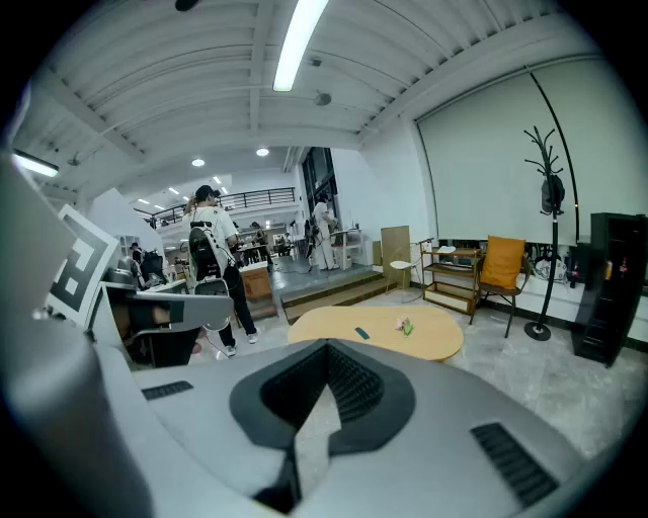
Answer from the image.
Operator: From where this photo was taken, how far away is pixel (x=279, y=127) (m)? Round it.
Robot: 1.9
Operator: From where this photo was taken, how far away is pixel (x=353, y=263) (m)? Round it.
Robot: 3.4
Operator: From where this photo was taken, how far away is pixel (x=463, y=298) (m)? Round it.
Robot: 1.4
Operator: From where this photo was taken, how far away is pixel (x=462, y=213) (m)? Round it.
Robot: 1.5
Operator: From where this photo was taken, how far away is pixel (x=327, y=291) (m)? Round it.
Robot: 2.3
Operator: From where this photo was taken, how far away is pixel (x=384, y=234) (m)? Round it.
Robot: 2.6
Operator: Guess how far pixel (x=307, y=285) is from the lens. Answer in m. Round it.
Robot: 2.5
Operator: What distance is there between pixel (x=279, y=127) and pixel (x=463, y=298) (m)? Round it.
Robot: 3.5
